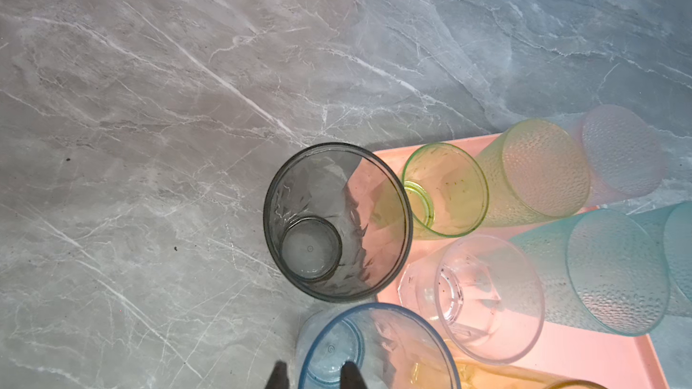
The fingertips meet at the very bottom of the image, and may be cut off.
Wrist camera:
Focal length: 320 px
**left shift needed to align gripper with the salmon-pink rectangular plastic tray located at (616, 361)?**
no

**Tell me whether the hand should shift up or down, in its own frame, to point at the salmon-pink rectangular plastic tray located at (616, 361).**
Down.

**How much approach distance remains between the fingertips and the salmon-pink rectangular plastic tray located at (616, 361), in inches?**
Approx. 6.1 in.

